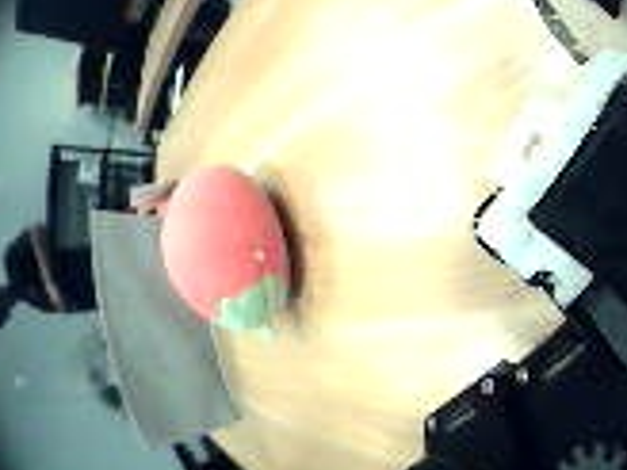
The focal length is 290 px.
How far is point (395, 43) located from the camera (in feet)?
0.47

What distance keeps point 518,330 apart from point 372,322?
0.09 metres

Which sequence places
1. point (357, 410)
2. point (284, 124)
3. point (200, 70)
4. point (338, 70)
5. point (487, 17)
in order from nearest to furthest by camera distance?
1. point (487, 17)
2. point (338, 70)
3. point (357, 410)
4. point (284, 124)
5. point (200, 70)

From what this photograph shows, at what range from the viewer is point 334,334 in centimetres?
21.9

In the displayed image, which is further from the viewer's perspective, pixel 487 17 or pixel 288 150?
pixel 288 150

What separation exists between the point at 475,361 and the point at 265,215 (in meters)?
0.16

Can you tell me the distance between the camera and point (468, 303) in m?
0.13

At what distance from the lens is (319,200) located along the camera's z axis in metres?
0.21

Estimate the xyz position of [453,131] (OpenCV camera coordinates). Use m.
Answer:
(0.068, -0.050, 0.125)

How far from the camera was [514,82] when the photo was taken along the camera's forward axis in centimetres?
9.6

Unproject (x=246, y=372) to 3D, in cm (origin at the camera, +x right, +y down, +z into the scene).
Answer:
(-9.3, 17.8, 37.8)

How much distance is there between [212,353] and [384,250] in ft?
1.22

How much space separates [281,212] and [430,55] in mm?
176

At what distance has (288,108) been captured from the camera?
0.784 feet

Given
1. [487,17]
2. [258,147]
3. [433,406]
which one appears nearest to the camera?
[487,17]

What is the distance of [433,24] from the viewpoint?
122 mm

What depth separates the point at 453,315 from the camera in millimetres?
139

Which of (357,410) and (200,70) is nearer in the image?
(357,410)

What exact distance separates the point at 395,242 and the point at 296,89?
6.15 inches

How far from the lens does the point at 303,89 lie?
220mm

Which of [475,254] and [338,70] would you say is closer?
[475,254]

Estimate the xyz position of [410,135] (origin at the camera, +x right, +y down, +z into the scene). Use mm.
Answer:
(52, -54, 145)

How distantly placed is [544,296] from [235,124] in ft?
1.11
